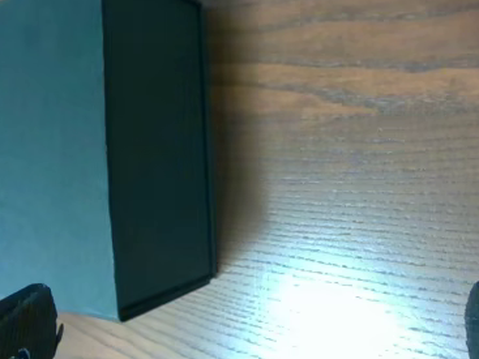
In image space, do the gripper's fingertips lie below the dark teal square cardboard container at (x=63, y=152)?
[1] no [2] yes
[2]
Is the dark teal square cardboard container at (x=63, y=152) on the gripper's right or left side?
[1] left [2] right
[1]
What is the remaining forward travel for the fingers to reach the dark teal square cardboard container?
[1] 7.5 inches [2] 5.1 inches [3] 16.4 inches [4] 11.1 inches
[2]
